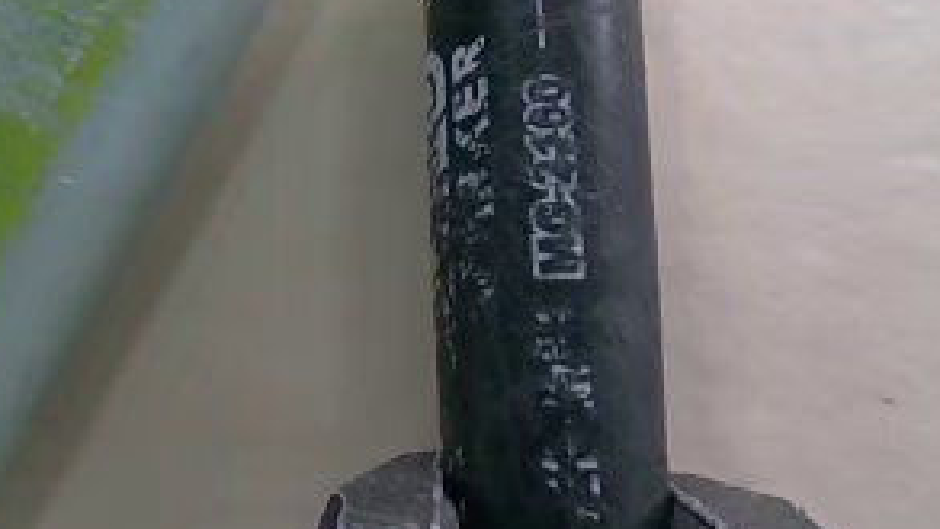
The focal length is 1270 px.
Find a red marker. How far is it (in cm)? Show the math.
Location: (527, 338)
Edge pixels: (443, 464), (664, 450)
Size in the image = √((664 - 443)² + (464 - 450)²) = 221 px
Physical size ≈ 1.6 cm
Depth = focal length × physical size / size in the image = 1270 × 1.6 / 221 = 9.2 cm
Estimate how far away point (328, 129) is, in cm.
11.8
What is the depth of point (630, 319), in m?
0.093
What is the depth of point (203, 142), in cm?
11.6
